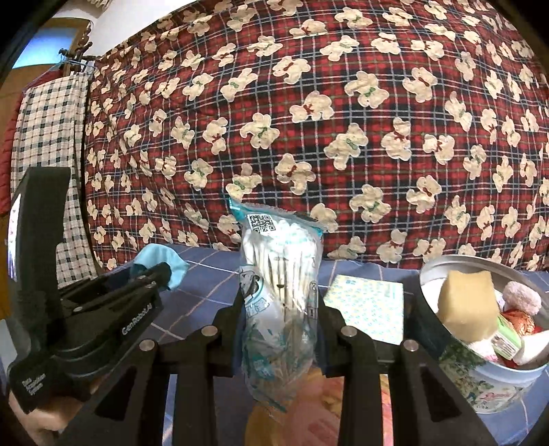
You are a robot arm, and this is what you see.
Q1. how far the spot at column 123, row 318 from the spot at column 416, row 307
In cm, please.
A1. about 26.2 centimetres

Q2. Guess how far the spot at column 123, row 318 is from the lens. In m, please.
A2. about 0.082 metres

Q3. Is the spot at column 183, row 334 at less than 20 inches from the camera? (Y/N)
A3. Y

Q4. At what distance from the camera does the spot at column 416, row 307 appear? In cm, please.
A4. about 19.0 centimetres

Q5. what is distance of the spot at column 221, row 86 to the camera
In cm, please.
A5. about 34.1 centimetres

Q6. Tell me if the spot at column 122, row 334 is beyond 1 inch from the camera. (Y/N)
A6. Y

